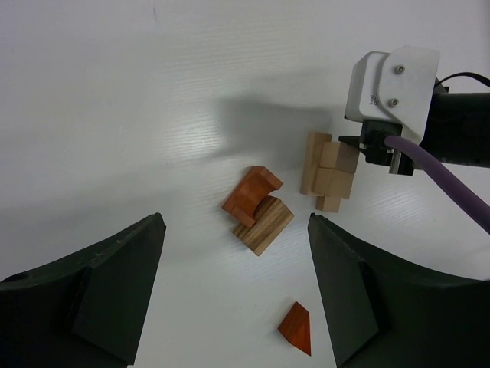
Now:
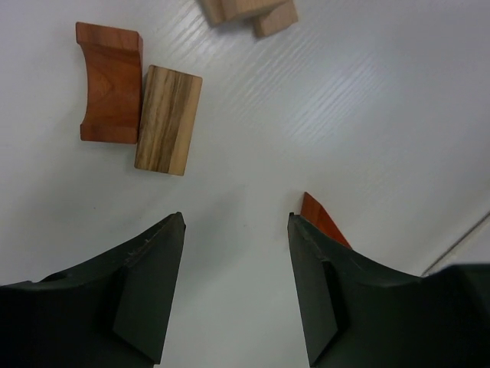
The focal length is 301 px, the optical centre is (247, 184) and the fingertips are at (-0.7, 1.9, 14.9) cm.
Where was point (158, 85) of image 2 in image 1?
[276, 208]
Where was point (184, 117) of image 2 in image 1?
[277, 229]
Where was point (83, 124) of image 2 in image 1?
[227, 201]
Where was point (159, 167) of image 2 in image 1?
[252, 246]
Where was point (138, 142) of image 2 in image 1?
[252, 227]
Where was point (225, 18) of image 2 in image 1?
[313, 191]
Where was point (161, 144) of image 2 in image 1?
[259, 235]
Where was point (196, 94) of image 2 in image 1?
[287, 221]
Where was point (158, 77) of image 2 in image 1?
[279, 205]
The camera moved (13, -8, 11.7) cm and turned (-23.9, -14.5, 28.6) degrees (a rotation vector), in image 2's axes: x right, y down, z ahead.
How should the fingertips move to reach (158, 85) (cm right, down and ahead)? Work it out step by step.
In image 1: (276, 208)
Lens distortion: small
Without the rotation = (276, 208) rotated by (23.9, 14.5, -28.6) degrees = (334, 40)
Shift in x = 334 - 158 = 176 px
Pixels from centre = 334 - 247 = 87 px
Depth = (focal length * move right - pixels from centre * move ahead) / shift = (301 * 13 - 87 * 11.7) / 176 = (3913 - 1017.9) / 176 = 2895.1 / 176 = 16.4 cm
Right of the camera = (x - centre x) * depth / focal length = (158 - 247) * 16.4 / 301 = -4.8 cm
Down from the camera = (y - centre y) * depth / focal length = (85 - 184) * 16.4 / 301 = -5.4 cm
From the fingertips = (right, down, depth) - fingertips = (-4.8, -5.4, 16.4) - (-0.7, 1.9, 14.9) = (-4.1, -7.3, 1.5) cm
Would closing now pinch that exact spot? no
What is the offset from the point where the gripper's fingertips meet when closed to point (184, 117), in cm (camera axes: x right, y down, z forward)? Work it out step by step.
In image 1: (277, 229)
Lens distortion: small
Without the rotation = (277, 229) rotated by (23.9, 14.5, -28.6) degrees = (345, 62)
Shift in x = 345 - 184 = 161 px
Pixels from centre = 345 - 247 = 98 px
Depth = (focal length * move right - pixels from centre * move ahead) / shift = (301 * 13 - 98 * 11.7) / 161 = (3913 - 1146.6) / 161 = 2766.4 / 161 = 17.2 cm
Right of the camera = (x - centre x) * depth / focal length = (184 - 247) * 17.2 / 301 = -3.6 cm
Down from the camera = (y - centre y) * depth / focal length = (117 - 184) * 17.2 / 301 = -3.8 cm
From the fingertips = (right, down, depth) - fingertips = (-3.6, -3.8, 17.2) - (-0.7, 1.9, 14.9) = (-2.9, -5.7, 2.3) cm
Would closing now pinch that exact spot? no
